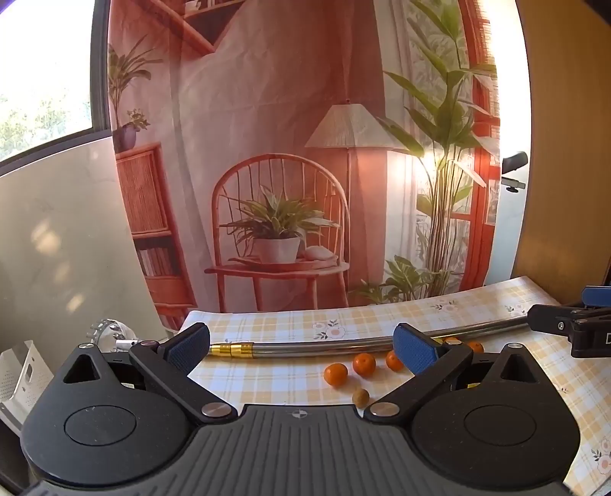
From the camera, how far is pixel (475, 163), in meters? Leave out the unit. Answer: 0.698
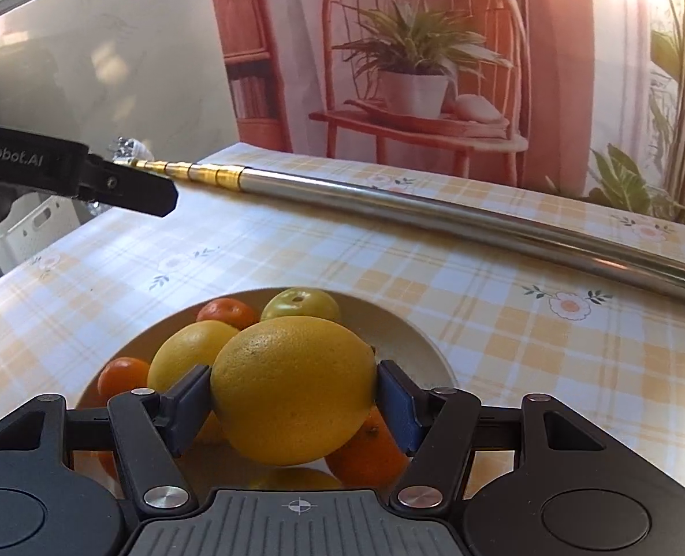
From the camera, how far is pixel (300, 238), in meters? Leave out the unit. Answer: 0.375
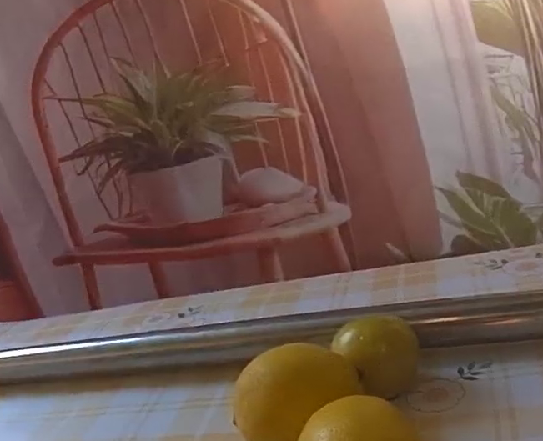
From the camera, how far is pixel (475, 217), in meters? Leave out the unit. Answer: 0.735
